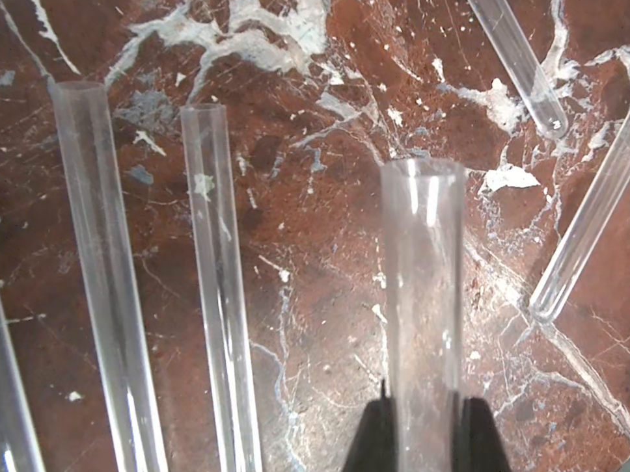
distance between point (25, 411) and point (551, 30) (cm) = 25.5
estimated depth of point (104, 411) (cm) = 19.4
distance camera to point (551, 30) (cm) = 18.3
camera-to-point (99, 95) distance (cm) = 17.9
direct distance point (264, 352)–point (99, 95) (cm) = 10.9
